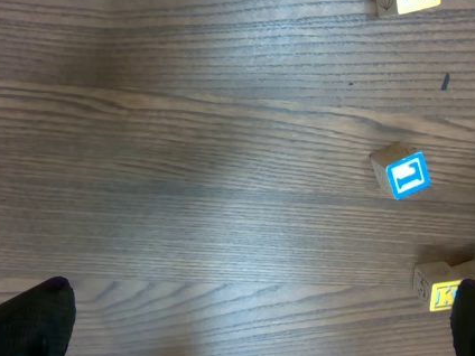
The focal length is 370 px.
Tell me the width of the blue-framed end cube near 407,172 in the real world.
approx. 3.1 cm
